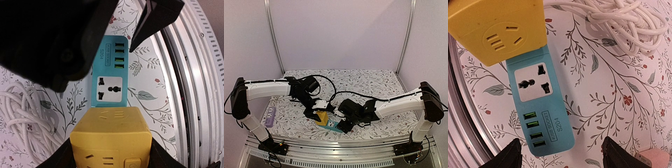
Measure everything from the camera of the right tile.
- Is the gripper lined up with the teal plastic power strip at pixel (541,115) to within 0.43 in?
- no
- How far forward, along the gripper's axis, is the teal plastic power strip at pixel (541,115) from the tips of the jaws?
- approximately 1.0 in
